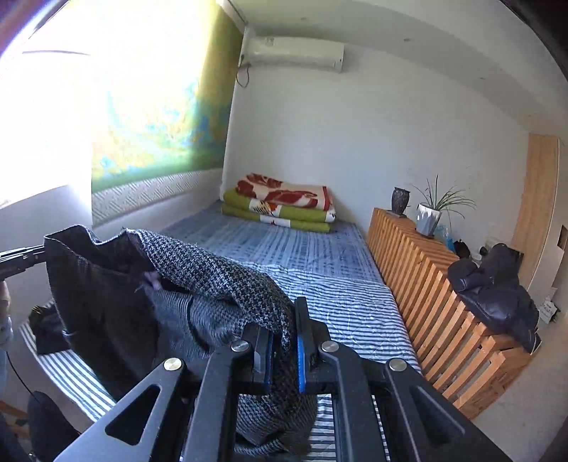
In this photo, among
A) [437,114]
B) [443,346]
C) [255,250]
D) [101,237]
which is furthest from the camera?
[437,114]

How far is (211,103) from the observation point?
1.390m

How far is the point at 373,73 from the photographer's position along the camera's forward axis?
1.440 meters

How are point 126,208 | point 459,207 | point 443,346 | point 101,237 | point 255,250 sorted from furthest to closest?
point 459,207 > point 255,250 > point 126,208 > point 101,237 > point 443,346

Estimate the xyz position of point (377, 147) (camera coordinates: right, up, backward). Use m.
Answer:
(0.833, 0.884, -1.709)

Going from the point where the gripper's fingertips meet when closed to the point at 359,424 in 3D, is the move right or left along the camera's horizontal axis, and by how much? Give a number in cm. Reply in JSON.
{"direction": "right", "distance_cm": 1.9}

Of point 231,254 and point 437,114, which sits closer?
point 231,254

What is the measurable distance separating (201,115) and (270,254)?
45.30 inches

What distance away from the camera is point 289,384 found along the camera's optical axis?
87 millimetres

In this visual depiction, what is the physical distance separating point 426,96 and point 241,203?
204.3 cm

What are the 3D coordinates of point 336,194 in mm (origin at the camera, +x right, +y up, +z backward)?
(475, 469, -1942)

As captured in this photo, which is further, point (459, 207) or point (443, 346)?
point (459, 207)

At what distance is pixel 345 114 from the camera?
65.04 inches

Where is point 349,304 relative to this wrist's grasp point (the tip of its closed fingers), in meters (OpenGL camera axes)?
(0.253, -0.193, -0.690)

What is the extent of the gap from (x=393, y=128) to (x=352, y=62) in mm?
756

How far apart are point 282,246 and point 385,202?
1.176 m

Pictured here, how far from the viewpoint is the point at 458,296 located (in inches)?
18.55

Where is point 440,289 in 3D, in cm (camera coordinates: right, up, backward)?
(50.8, -14.3, -57.4)

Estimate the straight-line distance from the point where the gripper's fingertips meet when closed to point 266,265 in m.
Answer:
0.907

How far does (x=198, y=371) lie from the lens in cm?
6.4

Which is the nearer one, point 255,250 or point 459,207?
point 255,250

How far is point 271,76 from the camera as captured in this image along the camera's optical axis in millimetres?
1612

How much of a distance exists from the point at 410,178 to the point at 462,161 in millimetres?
698

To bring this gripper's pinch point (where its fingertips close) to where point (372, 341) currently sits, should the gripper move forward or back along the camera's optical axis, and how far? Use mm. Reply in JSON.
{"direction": "forward", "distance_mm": 502}

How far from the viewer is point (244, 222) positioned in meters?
1.646

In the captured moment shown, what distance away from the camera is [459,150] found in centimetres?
152.2

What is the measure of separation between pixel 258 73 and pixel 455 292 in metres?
2.227
